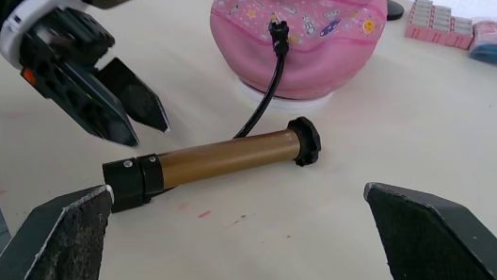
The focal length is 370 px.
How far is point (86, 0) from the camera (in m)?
0.231
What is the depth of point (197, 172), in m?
0.294
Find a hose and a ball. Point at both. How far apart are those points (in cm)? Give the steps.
Hose: pixel (265, 100), depth: about 34.1 cm
Ball: pixel (317, 34), depth: about 35.1 cm
Difference across the image: about 8.3 cm
Depth difference = 35.1 - 34.1 = 1.0 cm
Distance = sqrt(difference across the image^2 + depth difference^2) = sqrt(8.3^2 + 1.0^2) = 8.4 cm
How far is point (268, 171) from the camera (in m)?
0.322
